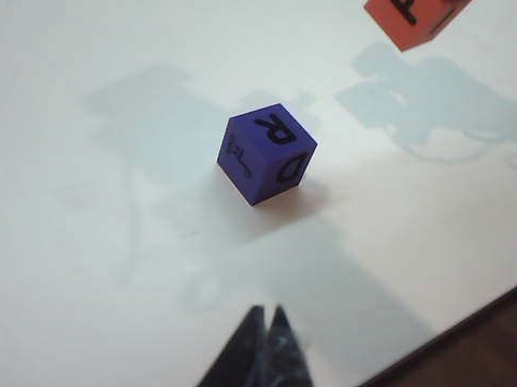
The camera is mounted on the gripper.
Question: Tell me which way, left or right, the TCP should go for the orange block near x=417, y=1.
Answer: right

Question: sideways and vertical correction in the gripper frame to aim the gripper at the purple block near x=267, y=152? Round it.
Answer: 3 cm to the left and 11 cm down

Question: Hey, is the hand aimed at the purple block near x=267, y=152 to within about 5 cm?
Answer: no

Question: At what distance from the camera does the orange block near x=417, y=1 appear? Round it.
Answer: 36 cm

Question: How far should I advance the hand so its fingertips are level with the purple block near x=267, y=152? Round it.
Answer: 24 cm

